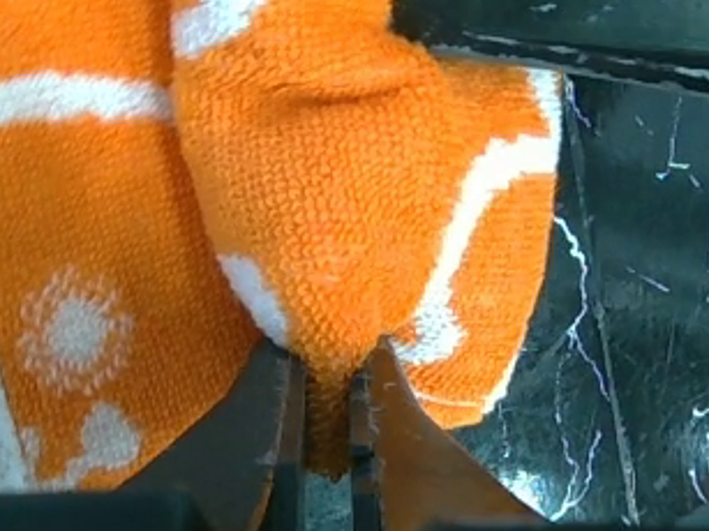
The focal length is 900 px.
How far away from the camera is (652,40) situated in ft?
0.416

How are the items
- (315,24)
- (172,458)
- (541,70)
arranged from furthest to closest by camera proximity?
(541,70)
(315,24)
(172,458)

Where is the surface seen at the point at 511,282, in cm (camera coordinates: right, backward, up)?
(2.5, -14.6, -0.3)

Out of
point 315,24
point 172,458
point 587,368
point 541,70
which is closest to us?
point 172,458

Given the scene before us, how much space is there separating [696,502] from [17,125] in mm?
187

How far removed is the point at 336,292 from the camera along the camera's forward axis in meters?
0.122

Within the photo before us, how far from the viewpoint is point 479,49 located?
5.10 inches

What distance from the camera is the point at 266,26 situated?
117 mm

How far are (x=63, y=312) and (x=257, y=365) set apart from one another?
0.033m

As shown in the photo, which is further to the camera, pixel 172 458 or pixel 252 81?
pixel 252 81

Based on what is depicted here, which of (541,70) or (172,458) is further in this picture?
(541,70)

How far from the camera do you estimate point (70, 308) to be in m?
0.135

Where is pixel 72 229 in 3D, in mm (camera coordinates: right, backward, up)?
(-42, -133, 5)

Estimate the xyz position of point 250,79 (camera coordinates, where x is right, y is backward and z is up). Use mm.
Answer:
(-14, -119, 25)

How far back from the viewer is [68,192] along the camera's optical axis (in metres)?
0.132

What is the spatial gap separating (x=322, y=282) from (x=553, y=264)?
86 mm

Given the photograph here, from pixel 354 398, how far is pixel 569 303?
0.303 ft

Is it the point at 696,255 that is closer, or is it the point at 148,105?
the point at 148,105

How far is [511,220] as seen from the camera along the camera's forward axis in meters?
0.142

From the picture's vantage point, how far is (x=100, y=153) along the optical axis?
0.435 feet

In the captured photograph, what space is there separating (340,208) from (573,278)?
0.299 ft

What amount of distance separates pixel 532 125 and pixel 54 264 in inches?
2.98

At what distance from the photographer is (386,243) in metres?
0.124
